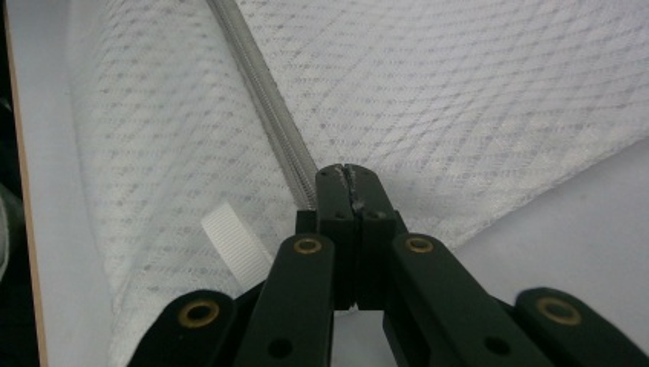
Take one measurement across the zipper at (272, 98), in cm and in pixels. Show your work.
Real size ≈ 1.1 cm
Edge pixels: (256, 106), (281, 95)
Size in the image = √((281 − 256)² + (106 − 95)²) = 27 px
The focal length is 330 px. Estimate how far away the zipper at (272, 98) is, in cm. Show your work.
Depth = focal length × real size ÷ size in the image = 330 × 1.1 ÷ 27 = 13.4 cm
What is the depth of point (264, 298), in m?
0.052
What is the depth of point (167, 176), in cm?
11.2
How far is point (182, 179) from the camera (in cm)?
11.0
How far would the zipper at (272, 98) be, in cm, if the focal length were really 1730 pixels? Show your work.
Depth = focal length × real size ÷ size in the image = 1730 × 1.1 ÷ 27 = 70.5 cm
